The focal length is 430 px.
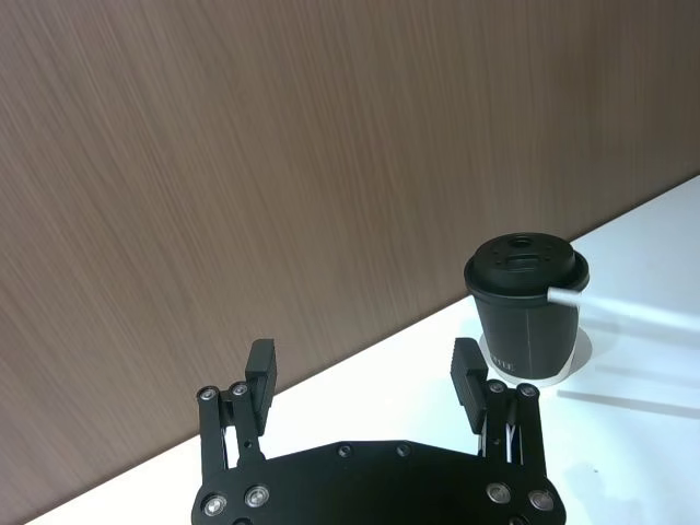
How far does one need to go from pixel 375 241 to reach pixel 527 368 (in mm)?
179

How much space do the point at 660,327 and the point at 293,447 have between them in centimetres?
33.2

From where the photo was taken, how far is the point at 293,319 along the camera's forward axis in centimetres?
41.4

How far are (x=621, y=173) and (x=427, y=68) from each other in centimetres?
32.5

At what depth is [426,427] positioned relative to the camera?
341 millimetres

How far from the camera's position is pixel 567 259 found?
1.014 ft

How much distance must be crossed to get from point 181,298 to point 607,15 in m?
0.524

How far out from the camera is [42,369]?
0.333m

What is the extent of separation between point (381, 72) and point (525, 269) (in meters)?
0.209

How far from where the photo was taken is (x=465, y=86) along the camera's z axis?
16.32 inches

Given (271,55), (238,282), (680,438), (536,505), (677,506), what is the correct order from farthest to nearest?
(238,282)
(271,55)
(680,438)
(677,506)
(536,505)

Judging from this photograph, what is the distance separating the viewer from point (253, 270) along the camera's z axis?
15.02 inches

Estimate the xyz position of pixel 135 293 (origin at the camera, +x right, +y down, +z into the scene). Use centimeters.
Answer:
(-17.3, 2.4, 34.6)

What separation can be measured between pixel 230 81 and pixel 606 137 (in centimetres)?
44.5

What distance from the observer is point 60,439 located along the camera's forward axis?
356mm

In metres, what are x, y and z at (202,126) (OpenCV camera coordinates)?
(-0.112, -0.106, 0.329)

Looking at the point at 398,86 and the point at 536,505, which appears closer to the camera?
the point at 536,505

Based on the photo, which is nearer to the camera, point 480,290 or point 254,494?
point 254,494

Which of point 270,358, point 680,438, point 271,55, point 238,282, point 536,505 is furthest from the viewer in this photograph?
point 238,282

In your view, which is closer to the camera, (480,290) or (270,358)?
(270,358)

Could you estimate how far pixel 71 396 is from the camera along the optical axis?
34.9 centimetres

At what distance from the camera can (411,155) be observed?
16.28 inches

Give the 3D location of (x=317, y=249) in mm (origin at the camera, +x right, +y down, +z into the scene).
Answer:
(-29, -14, 402)
